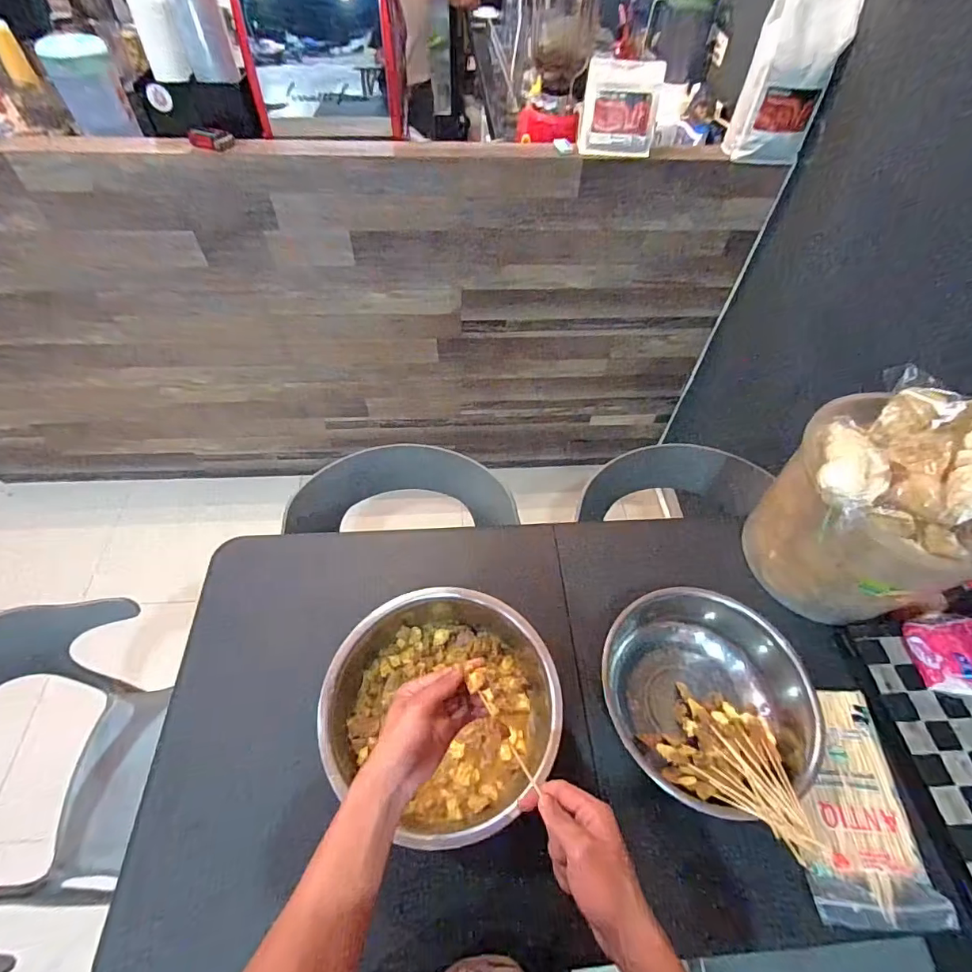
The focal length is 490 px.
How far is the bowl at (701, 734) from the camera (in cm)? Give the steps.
Edge pixels: (635, 600), (817, 859)
Real size ≈ 44.9 cm
Size in the image = √((817 - 635)² + (859 - 600)²) = 317 px
Depth = focal length · real size / size in the image = 490 · 44.9 / 317 = 69.4 cm
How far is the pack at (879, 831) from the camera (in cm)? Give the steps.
Edge pixels: (819, 692), (923, 934)
Real size ≈ 34.5 cm
Size in the image = √((923 - 819)² + (934 - 692)²) = 263 px
Depth = focal length · real size / size in the image = 490 · 34.5 / 263 = 64.3 cm
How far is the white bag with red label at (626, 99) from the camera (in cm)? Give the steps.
Edge pixels: (628, 60), (612, 157)
Real size ≈ 20.8 cm
Size in the image = √((628 - 612)² + (157 - 60)²) = 98 px
Depth = focal length · real size / size in the image = 490 · 20.8 / 98 = 104.0 cm
